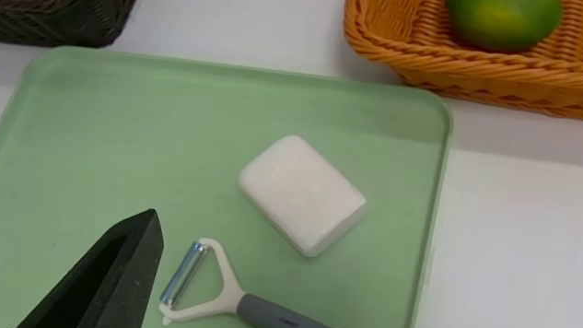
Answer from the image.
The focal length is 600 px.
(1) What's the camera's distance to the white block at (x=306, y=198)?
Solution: 434 millimeters
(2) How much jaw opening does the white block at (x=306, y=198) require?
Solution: 60 millimeters
